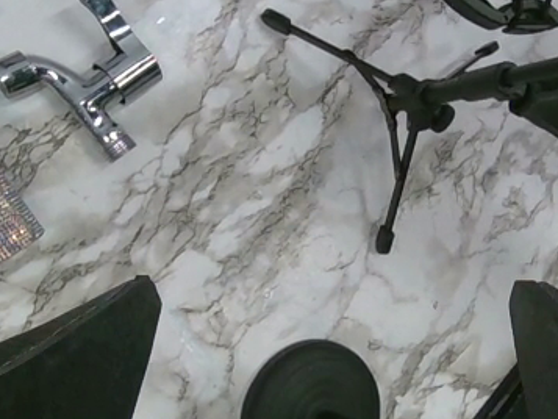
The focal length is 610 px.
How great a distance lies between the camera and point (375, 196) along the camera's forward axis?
0.484 m

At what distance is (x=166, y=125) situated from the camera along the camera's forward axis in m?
0.413

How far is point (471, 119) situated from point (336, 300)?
0.211m

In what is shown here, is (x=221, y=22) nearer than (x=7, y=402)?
No

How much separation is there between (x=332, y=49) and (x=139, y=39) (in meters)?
0.143

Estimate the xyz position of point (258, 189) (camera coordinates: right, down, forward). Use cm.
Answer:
(-1.3, -1.4, 43.9)

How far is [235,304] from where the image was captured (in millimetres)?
427

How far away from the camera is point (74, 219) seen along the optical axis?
385mm

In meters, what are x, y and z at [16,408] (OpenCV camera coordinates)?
(-0.038, 0.029, 0.093)

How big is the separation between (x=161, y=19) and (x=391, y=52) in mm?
188

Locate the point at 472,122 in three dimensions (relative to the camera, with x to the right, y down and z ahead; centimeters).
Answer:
(17.4, -7.8, 53.5)

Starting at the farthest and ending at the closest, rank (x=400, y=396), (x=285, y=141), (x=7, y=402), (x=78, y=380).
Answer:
1. (x=400, y=396)
2. (x=285, y=141)
3. (x=78, y=380)
4. (x=7, y=402)

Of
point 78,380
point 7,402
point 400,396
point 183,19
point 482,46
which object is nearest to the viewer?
point 7,402

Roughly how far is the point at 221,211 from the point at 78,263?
0.313 feet

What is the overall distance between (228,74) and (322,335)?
20.0 centimetres

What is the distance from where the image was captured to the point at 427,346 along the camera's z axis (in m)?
0.500

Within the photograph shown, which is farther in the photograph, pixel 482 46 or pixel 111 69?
pixel 482 46

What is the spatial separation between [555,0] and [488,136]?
7.18 inches

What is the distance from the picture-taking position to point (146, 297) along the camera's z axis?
14.8 cm

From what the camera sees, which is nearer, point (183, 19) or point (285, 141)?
point (183, 19)

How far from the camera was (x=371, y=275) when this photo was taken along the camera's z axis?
18.83 inches

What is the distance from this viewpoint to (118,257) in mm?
394

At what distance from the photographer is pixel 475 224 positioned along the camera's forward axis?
0.531 metres
